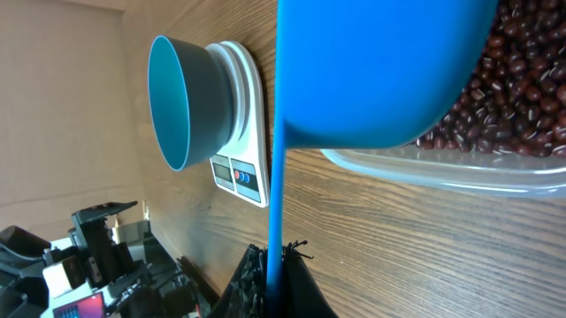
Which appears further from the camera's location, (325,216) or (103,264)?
(103,264)

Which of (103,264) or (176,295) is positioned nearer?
(103,264)

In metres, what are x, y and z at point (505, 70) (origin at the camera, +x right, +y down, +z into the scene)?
(0.116, -0.045, 0.146)

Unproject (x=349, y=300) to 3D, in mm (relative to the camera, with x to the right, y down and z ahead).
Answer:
(72, 149, 297)

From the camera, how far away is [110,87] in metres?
1.010

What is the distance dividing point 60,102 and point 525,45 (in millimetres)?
1155

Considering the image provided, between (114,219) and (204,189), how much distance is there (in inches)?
27.94

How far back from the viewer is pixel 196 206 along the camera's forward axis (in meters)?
0.641

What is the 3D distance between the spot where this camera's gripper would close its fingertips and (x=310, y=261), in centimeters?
26.5

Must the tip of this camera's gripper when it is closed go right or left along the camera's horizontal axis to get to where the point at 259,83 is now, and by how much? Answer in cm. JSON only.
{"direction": "left", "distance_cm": 2.5}

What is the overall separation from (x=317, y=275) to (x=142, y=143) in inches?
34.42

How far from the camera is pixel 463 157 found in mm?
154

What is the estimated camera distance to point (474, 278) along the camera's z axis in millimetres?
196

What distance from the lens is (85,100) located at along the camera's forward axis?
968 millimetres

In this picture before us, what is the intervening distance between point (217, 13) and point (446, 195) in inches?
15.80

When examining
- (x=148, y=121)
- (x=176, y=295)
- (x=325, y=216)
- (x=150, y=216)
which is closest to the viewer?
(x=325, y=216)

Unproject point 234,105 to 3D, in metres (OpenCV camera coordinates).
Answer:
(-0.055, -0.063, 0.346)

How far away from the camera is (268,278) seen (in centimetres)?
6.9

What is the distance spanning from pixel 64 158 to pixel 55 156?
25mm

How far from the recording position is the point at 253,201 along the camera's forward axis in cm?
40.0

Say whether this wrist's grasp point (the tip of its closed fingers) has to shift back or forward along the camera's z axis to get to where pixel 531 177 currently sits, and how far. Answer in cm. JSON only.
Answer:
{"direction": "forward", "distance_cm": 2.3}

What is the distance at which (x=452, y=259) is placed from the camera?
0.206 meters

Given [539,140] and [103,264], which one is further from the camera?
[103,264]

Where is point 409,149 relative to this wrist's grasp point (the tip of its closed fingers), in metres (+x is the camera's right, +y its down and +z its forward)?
(0.083, -0.040, 0.090)

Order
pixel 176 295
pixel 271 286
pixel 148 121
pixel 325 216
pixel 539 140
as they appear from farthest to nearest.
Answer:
pixel 148 121
pixel 176 295
pixel 325 216
pixel 539 140
pixel 271 286

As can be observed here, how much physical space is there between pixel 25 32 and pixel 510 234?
119.3 centimetres

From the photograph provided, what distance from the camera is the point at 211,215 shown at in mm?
573
